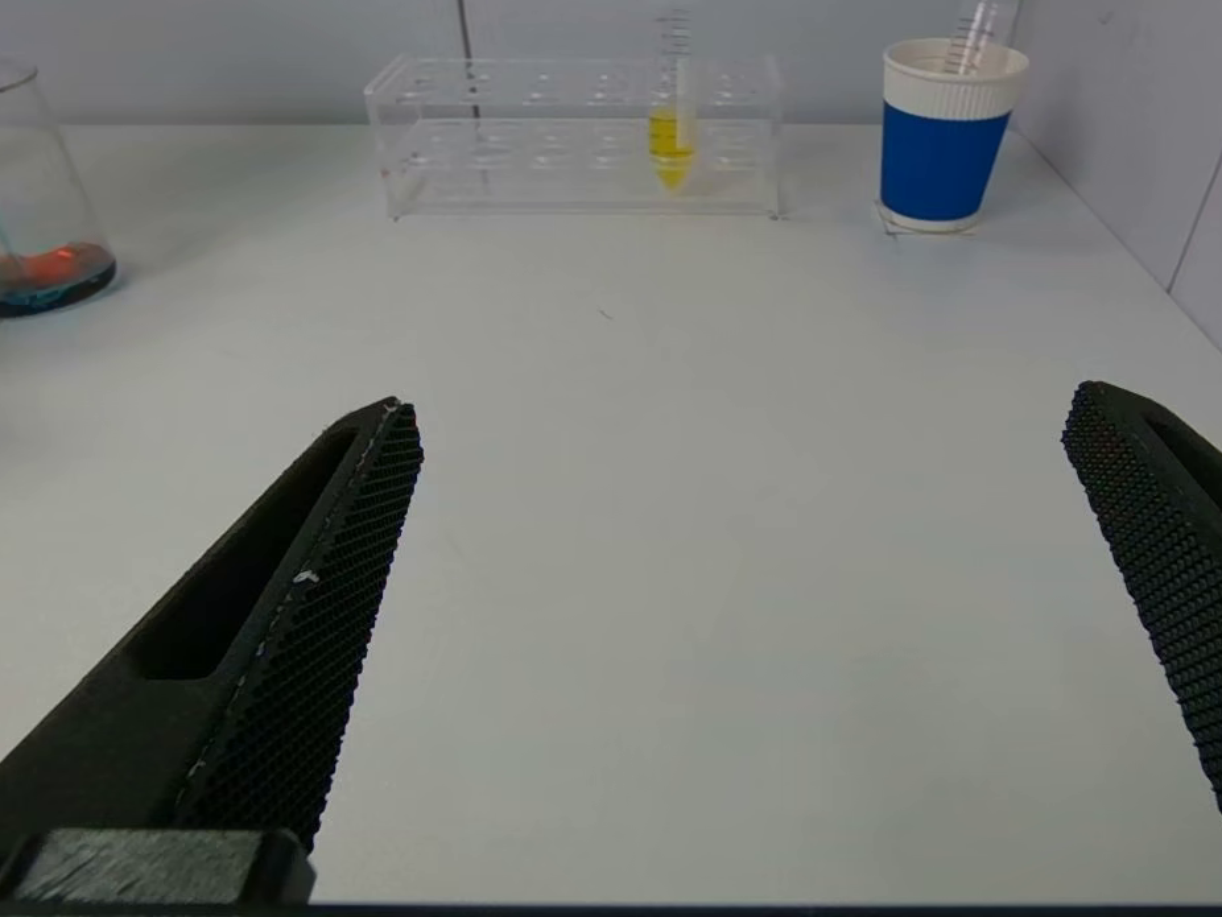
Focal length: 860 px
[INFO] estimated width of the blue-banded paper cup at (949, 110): 63 mm
